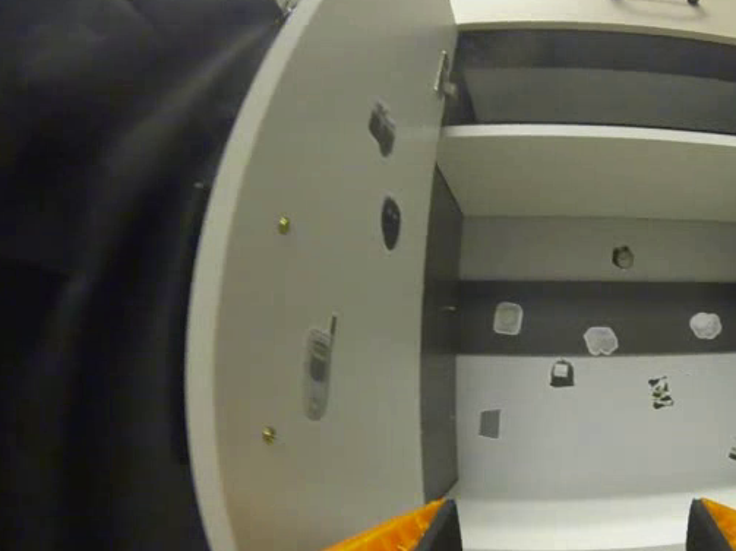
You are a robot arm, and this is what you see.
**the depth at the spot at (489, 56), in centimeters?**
Close to 51.8 centimeters.

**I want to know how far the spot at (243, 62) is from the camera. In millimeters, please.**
822 millimeters.

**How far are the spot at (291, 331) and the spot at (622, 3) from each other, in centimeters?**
It's about 53.6 centimeters.

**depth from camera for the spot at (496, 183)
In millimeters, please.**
That's 549 millimeters.

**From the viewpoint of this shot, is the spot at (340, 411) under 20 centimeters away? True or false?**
False

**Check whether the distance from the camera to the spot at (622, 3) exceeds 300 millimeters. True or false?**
True

